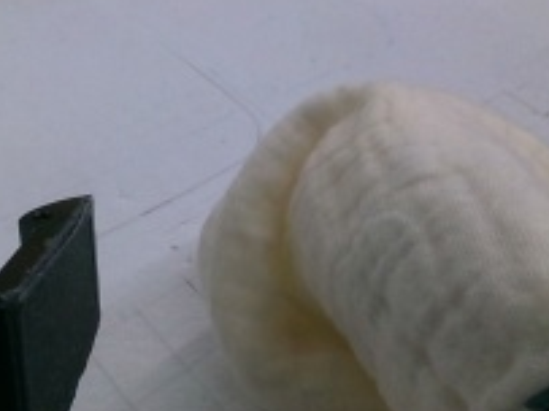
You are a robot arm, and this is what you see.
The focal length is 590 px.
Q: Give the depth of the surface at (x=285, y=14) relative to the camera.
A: I'd say 0.336 m.
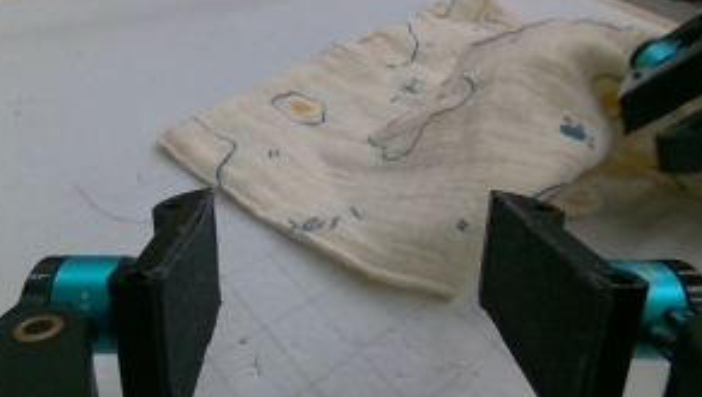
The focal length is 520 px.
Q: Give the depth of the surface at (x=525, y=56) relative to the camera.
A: I'd say 0.212 m.
